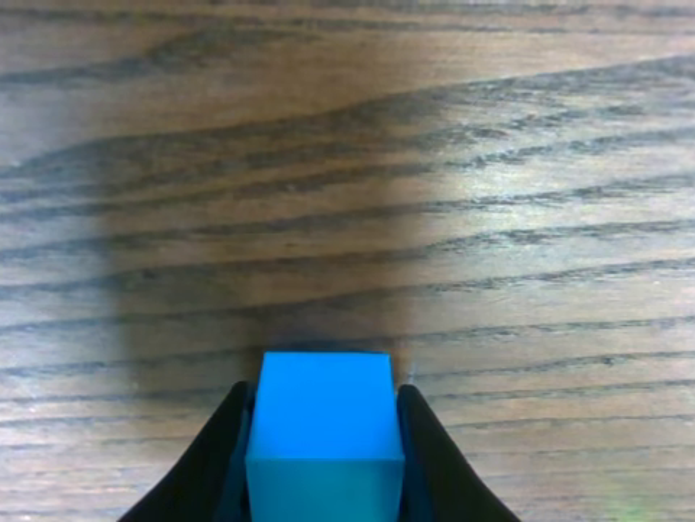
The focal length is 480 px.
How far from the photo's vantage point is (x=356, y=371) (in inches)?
3.53

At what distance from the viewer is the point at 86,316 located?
0.295 feet

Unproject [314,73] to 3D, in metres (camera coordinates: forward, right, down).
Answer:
(0.072, -0.005, -0.028)

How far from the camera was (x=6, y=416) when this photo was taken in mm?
101

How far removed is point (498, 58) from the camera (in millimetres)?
72

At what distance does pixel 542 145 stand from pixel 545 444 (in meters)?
0.07

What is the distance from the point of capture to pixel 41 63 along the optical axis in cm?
6.9

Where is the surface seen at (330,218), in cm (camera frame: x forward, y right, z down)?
(8.3, -0.3, -0.7)

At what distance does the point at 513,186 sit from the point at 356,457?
5.1 centimetres

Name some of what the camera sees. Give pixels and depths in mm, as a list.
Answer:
- blue cube (325, 421): 79 mm

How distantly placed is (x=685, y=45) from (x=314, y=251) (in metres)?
0.07

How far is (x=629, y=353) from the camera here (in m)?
0.10

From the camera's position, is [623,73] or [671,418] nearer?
[623,73]

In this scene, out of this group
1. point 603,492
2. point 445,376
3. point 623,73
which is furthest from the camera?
point 603,492

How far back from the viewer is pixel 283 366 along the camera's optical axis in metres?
0.09

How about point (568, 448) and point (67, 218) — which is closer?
point (67, 218)

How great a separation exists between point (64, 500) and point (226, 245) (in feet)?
0.28

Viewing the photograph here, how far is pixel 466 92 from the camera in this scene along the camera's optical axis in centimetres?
7.4
